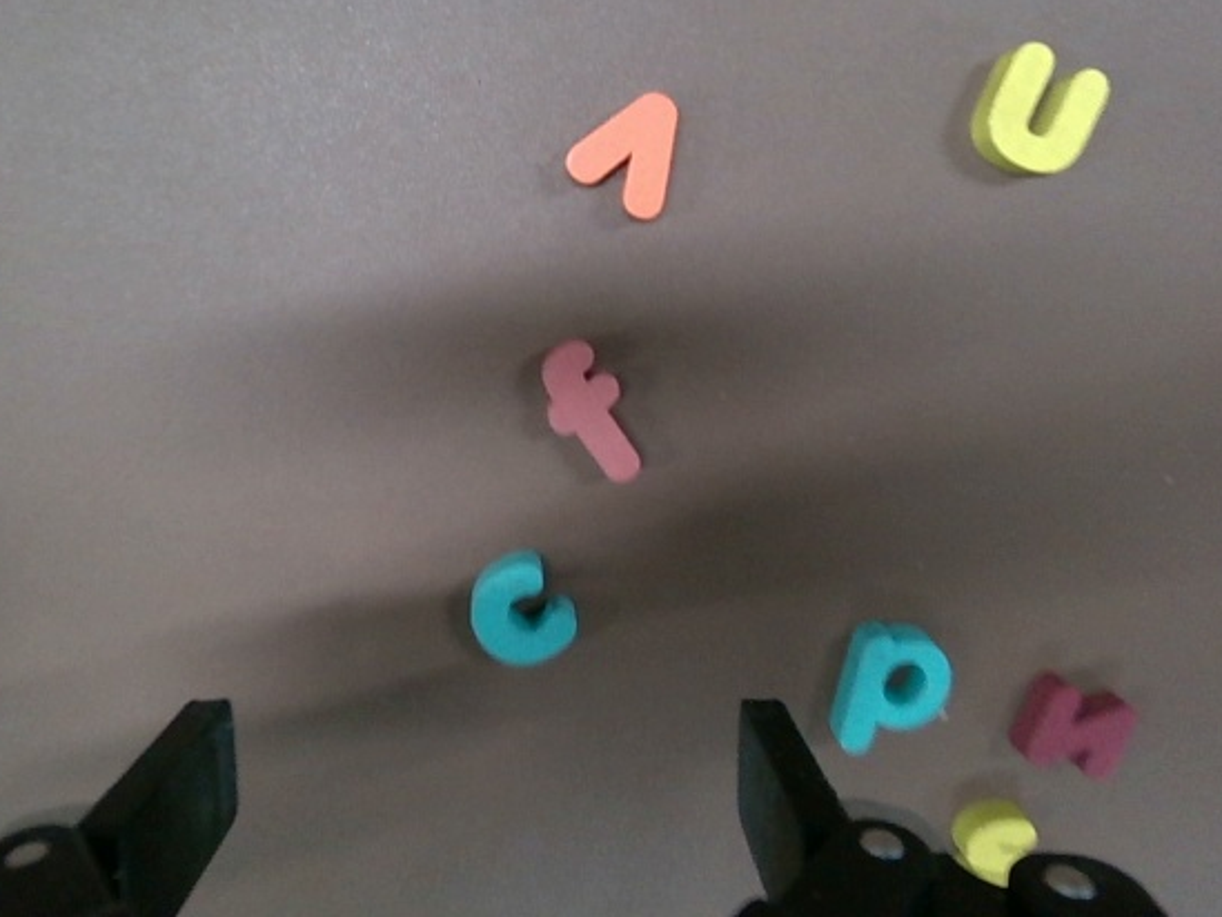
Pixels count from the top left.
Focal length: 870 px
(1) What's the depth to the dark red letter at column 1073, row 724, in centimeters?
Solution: 21.4
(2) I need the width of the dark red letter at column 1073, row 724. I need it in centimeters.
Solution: 1.9
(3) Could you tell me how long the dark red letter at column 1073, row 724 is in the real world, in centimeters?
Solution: 2.8
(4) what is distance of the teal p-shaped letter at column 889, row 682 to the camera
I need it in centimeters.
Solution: 21.3
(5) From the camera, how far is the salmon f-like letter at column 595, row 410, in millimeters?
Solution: 188
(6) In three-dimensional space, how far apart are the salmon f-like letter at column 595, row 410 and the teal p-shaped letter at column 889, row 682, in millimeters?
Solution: 104
